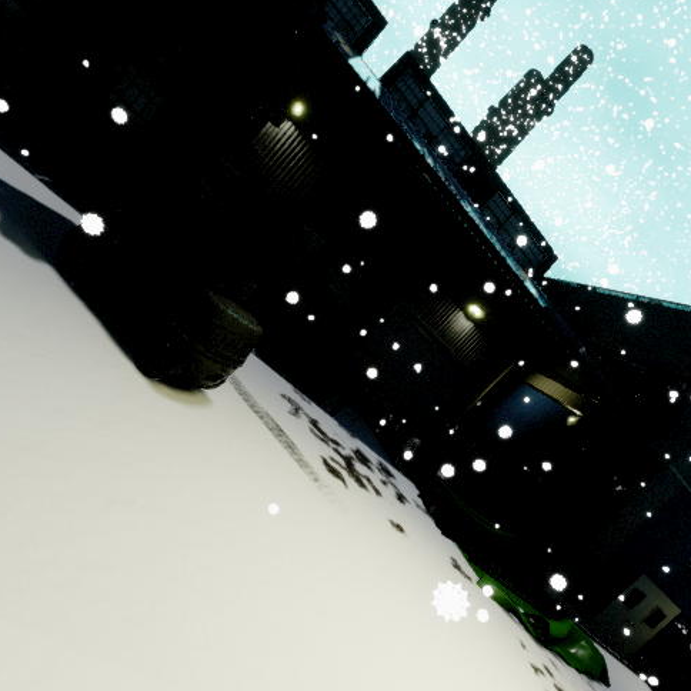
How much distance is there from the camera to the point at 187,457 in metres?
4.29

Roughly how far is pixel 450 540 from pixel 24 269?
917 centimetres

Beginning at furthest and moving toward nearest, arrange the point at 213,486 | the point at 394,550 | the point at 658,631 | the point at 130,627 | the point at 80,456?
1. the point at 658,631
2. the point at 394,550
3. the point at 213,486
4. the point at 80,456
5. the point at 130,627

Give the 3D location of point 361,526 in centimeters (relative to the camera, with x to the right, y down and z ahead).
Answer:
(24, 261, 634)

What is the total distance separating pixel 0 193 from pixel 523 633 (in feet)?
36.5

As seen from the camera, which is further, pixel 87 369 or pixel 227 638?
pixel 87 369

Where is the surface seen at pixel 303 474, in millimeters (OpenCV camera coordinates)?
(-590, 1838, 6286)

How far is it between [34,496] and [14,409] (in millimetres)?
787

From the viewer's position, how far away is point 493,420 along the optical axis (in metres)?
18.8

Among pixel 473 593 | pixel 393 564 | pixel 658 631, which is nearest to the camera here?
pixel 393 564

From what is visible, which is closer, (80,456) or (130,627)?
(130,627)

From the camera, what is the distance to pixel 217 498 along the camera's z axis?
4.05 metres

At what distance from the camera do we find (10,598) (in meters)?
2.03

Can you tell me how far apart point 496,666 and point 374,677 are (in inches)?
128

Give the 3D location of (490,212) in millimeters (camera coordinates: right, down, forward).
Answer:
(6331, -5712, 20443)

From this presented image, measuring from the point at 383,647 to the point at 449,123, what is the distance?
1931 centimetres

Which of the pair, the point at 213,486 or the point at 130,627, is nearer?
the point at 130,627

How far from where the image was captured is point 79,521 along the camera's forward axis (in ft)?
8.83

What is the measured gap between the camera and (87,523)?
8.96 ft

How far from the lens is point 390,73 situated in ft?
59.2

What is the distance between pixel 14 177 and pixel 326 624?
8188 millimetres

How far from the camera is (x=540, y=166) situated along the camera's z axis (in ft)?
25.7

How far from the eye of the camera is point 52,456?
2.99 meters
